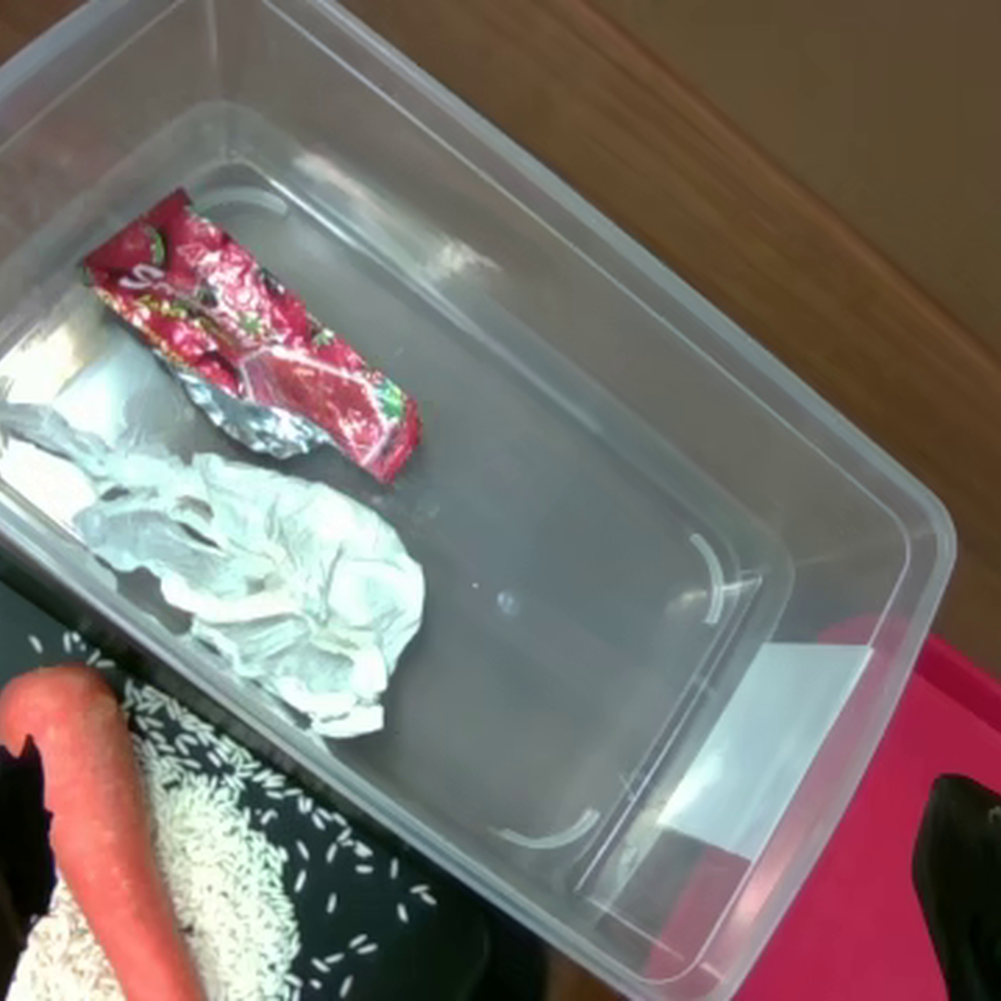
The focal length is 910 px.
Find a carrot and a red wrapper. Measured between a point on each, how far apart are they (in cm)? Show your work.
Carrot: at (54, 704), depth ≈ 28.2 cm
Red wrapper: at (226, 323), depth ≈ 34.4 cm
Offset in the image plane ≈ 13.7 cm
Depth offset = 34.4 - 28.2 = 6.2 cm
Distance = √(offset in the image plane² + depth offset²) = √(13.7² + 6.2²) = 15.0 cm
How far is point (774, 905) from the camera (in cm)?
25.3
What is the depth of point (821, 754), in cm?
27.9
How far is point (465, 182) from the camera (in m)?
0.312
